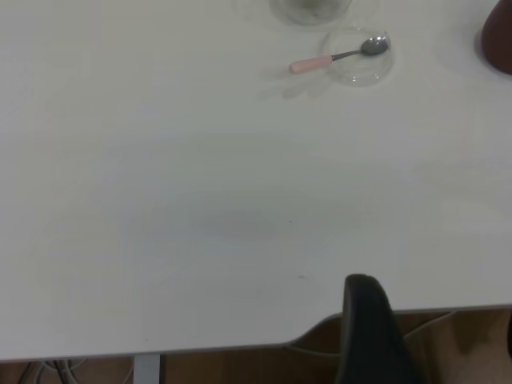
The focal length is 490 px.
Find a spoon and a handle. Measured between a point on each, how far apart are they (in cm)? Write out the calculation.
Spoon: at (376, 46), depth: about 59.5 cm
Handle: at (305, 66), depth: about 58.5 cm
Offset in the image plane: about 9.0 cm
Depth offset = 59.5 - 58.5 = 1.0 cm
Straight-line distance = sqrt(offset in the image plane^2 + depth offset^2) = sqrt(9.0^2 + 1.0^2) = 9.1 cm
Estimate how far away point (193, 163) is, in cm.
52.6
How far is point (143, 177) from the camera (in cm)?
51.8
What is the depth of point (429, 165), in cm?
53.2
